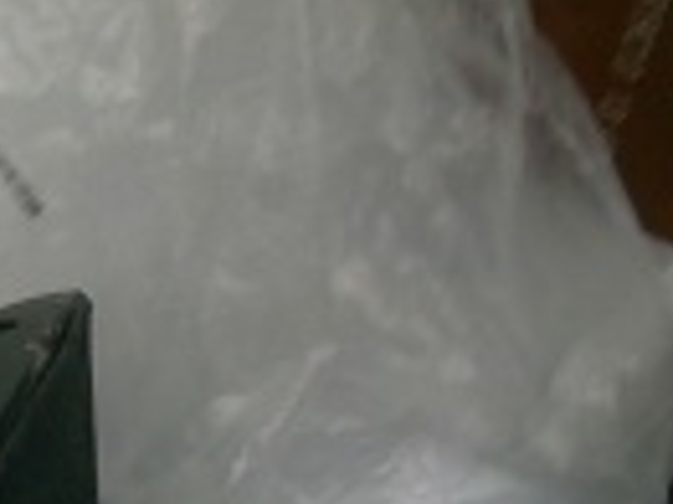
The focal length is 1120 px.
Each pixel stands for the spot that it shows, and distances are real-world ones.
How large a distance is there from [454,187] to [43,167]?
0.141 feet

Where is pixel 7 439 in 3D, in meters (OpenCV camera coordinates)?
(-0.022, 0.012, 0.072)

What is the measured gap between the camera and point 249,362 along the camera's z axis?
10.3 centimetres

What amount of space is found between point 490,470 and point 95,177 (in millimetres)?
50

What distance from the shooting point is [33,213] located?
0.372ft

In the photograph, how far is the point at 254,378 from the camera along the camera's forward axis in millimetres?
102

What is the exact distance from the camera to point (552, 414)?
0.100 metres

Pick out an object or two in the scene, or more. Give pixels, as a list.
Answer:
- clear plastic bag (326, 470)

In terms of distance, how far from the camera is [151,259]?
0.109 metres

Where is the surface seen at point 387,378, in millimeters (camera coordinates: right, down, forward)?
(5, 12, 102)

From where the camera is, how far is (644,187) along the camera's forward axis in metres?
0.104

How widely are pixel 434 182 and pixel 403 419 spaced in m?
0.024

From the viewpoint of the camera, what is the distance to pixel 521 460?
3.90 inches

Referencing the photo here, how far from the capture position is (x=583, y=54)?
0.099 metres
